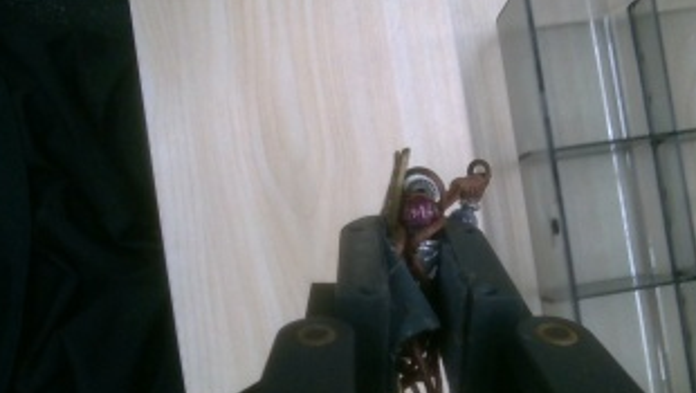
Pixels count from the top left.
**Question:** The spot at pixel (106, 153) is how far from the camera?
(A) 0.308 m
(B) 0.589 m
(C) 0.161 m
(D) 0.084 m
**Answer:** A

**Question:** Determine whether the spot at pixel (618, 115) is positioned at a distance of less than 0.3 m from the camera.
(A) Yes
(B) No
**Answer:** A

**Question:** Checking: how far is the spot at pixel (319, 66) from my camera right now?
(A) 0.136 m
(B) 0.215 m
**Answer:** B

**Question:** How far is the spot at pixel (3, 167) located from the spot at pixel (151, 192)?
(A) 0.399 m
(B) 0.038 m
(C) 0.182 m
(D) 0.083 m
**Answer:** D

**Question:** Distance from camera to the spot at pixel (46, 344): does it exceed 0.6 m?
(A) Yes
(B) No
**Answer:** B

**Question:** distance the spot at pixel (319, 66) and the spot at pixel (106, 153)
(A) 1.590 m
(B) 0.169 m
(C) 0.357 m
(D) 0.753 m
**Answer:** B

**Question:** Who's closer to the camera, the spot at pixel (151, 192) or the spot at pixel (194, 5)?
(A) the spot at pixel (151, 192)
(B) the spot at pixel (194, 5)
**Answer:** B

